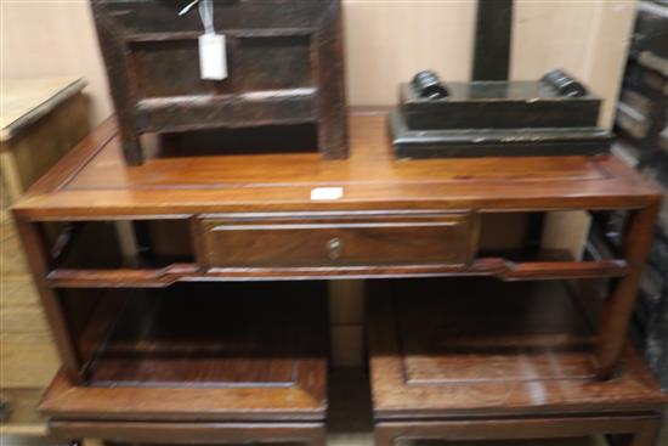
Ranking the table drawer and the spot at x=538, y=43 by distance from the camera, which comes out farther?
the spot at x=538, y=43
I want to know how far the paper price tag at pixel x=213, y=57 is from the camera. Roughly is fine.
1.4 m
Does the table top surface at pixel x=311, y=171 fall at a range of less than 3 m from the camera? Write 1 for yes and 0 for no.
1
